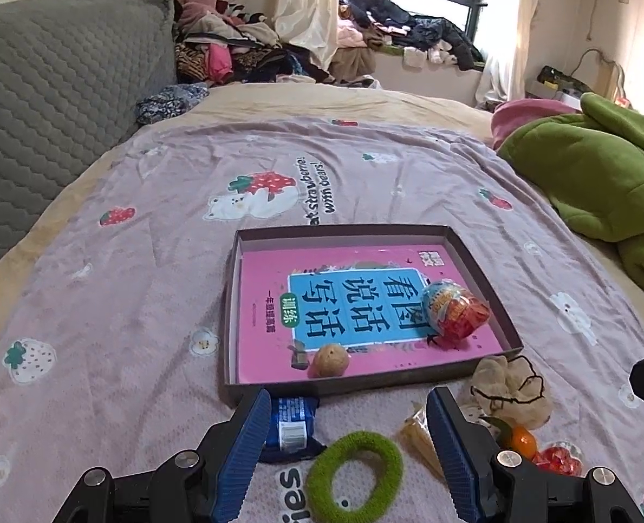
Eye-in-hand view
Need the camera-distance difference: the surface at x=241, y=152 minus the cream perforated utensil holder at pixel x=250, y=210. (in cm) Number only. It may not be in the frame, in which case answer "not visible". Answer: not visible
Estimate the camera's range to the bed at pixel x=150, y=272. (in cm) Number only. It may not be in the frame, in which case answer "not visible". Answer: 39.8
